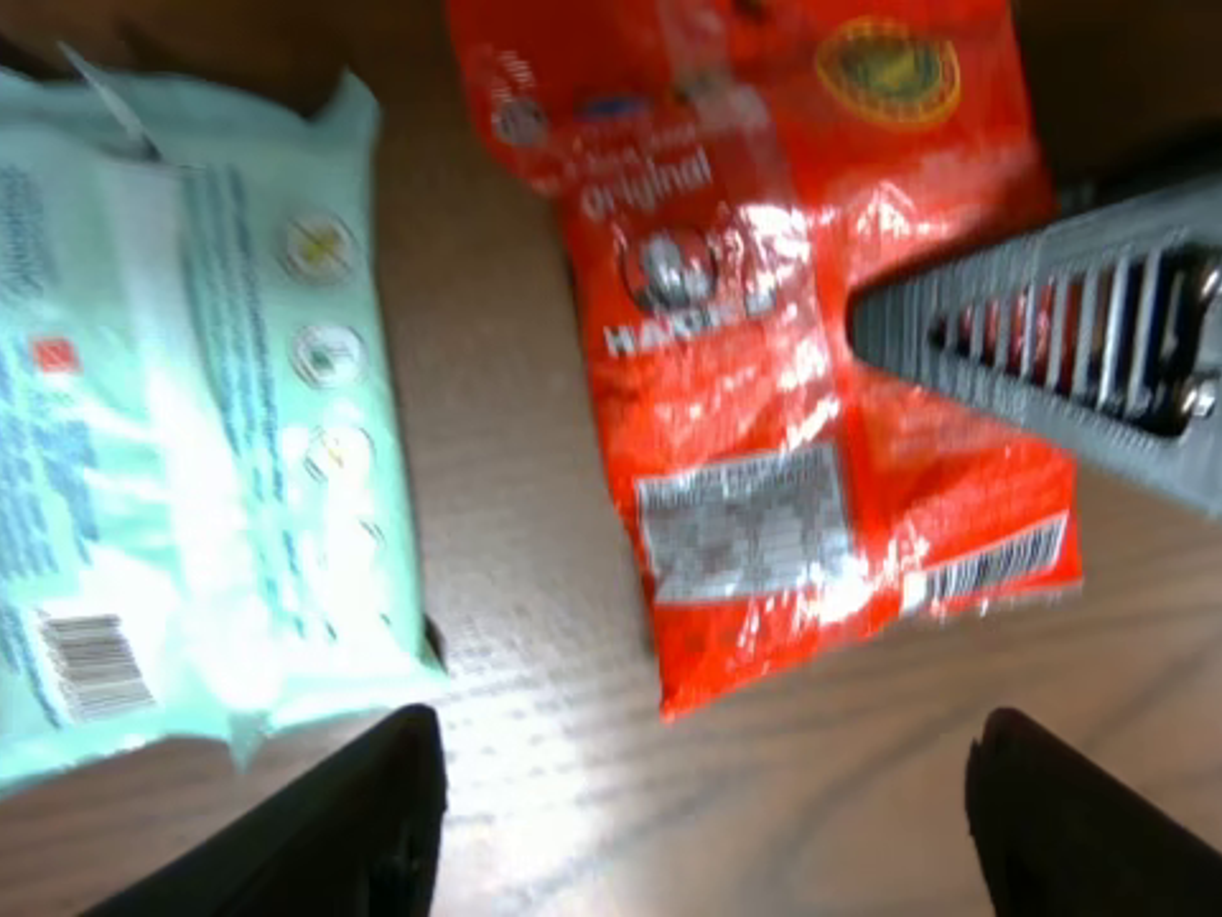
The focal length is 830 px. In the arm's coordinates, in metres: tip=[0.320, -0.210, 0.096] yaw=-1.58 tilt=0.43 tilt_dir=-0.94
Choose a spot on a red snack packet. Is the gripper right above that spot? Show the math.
Red snack packet: pixel (838, 508)
Going straight down, the gripper lands at: (541, 517)
Gap right in the picture ≈ 0.060 m
Gap up in the picture ≈ 0.005 m
Picture right, in the arm's axes = (cos(yaw), sin(yaw)) = (cos(-1.58), sin(-1.58)) = (-0.009, -1.000)
Picture up, in the arm's axes = (-sin(yaw), cos(yaw)) = (1.000, -0.009)
Move = gap right · picture right + gap up · picture up = 0.060 · (-0.009, -1.000) + 0.005 · (1.000, -0.009) = (0.004, -0.060) m
Target = tip + move = (0.320, -0.210) + (0.004, -0.060) = (0.324, -0.270) m
Length of the move = √(0.004² + (-0.060)²) = 0.060 m
Lined up (within 0.02 m)? 0.060 ≥ 0.02, so no
